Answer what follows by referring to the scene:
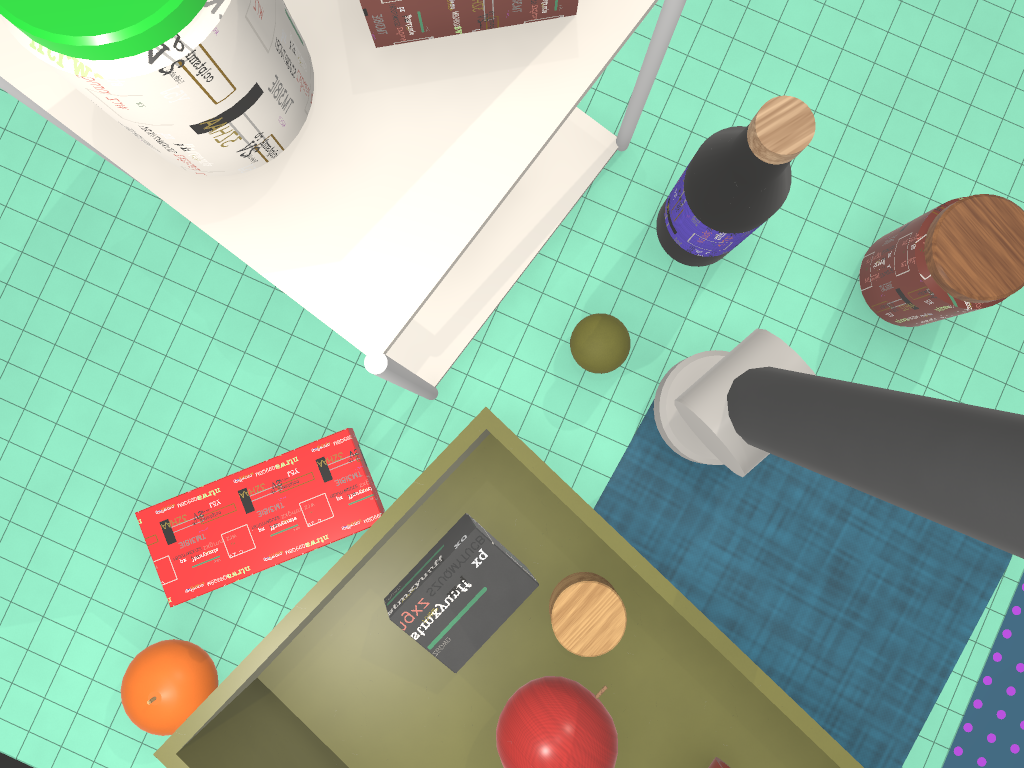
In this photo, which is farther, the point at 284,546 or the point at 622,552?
the point at 284,546

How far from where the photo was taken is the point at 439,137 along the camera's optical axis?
42.4cm

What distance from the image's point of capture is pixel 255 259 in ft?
1.38

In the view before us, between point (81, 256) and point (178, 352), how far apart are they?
0.10m

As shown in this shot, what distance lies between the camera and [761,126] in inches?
18.94

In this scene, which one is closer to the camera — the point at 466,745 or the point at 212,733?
the point at 212,733

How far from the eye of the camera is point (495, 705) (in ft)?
2.26

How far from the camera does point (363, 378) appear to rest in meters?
0.71

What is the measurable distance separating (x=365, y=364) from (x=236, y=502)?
1.000 feet

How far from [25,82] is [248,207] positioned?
0.372 feet

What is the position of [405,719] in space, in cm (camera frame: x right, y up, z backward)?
(-7.6, -23.9, -68.7)

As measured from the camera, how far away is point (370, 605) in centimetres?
69.2

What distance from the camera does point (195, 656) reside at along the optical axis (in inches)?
25.86

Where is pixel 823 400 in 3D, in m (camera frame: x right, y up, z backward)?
(0.143, -0.008, -0.442)

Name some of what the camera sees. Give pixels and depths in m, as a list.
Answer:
- box (260, 516): 0.678 m

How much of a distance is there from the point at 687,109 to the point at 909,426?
413 millimetres

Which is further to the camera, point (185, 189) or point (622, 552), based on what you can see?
point (622, 552)

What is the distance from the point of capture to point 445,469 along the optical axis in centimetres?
53.1
